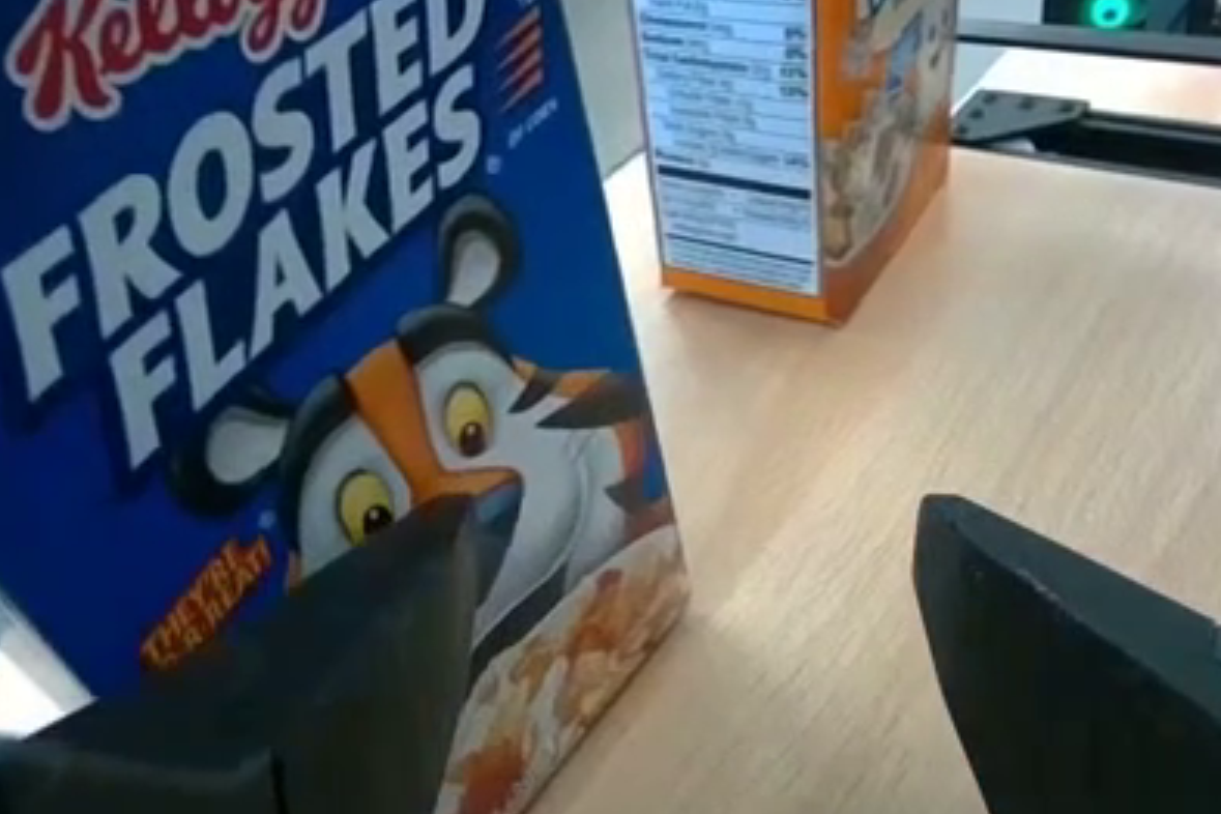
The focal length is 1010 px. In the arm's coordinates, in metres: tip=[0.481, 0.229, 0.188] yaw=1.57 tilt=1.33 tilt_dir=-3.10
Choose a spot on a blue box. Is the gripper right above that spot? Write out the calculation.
Blue box: at (240, 268)
Going straight down, the gripper lands at: (753, 785)
Offset right in the image ~ -0.032 m
Offset up in the image ~ -0.009 m, ignoring height (the point only appears above the landing spot because of the viewpoint)
Image right, in the arm's axes = (cos(yaw), sin(yaw)) = (cos(1.57), sin(1.57)) = (0.001, 1.000)
Image up, in the arm's axes = (-sin(yaw), cos(yaw)) = (-1.000, 0.001)
Move = offset right * image right + offset up * image up = -0.032 * (0.001, 1.000) + (-0.009) * (-1.000, 0.001) = (0.009, -0.032) m
Goal = tip + move = (0.481, 0.229) + (0.009, -0.032) = (0.490, 0.197) m
Distance to move = sqrt(0.009**2 + (-0.032)**2) = 0.033 m
Lined up (within 0.02 m)? 0.033 >= 0.02, so no
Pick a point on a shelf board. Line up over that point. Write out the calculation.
Shelf board: at (1110, 333)
Going straight down, the gripper lands at: (753, 785)
Offset right in the image ~ 0.079 m
Offset up in the image ~ 0.084 m
Image right, in the arm's axes = (cos(yaw), sin(yaw)) = (cos(1.57), sin(1.57)) = (0.001, 1.000)
Image up, in the arm's axes = (-sin(yaw), cos(yaw)) = (-1.000, 0.001)
Move = offset right * image right + offset up * image up = 0.079 * (0.001, 1.000) + 0.084 * (-1.000, 0.001) = (-0.084, 0.079) m
Goal = tip + move = (0.481, 0.229) + (-0.084, 0.079) = (0.397, 0.308) m
Distance to move = sqrt((-0.084)**2 + 0.079**2) = 0.115 m
Lined up before the move (within 0.02 m)? 0.115 >= 0.02, so no
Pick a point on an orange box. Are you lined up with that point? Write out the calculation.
Orange box: at (815, 54)
Going straight down, the gripper lands at: (753, 785)
Offset right in the image ~ 0.028 m
Offset up in the image ~ 0.093 m
Image right, in the arm's axes = (cos(yaw), sin(yaw)) = (cos(1.57), sin(1.57)) = (0.001, 1.000)
Image up, in the arm's axes = (-sin(yaw), cos(yaw)) = (-1.000, 0.001)
Move = offset right * image right + offset up * image up = 0.028 * (0.001, 1.000) + 0.093 * (-1.000, 0.001) = (-0.093, 0.028) m
Goal = tip + move = (0.481, 0.229) + (-0.093, 0.028) = (0.388, 0.257) m
Distance to move = sqrt((-0.093)**2 + 0.028**2) = 0.097 m
Lined up (within 0.02 m)? 0.097 >= 0.02, so no
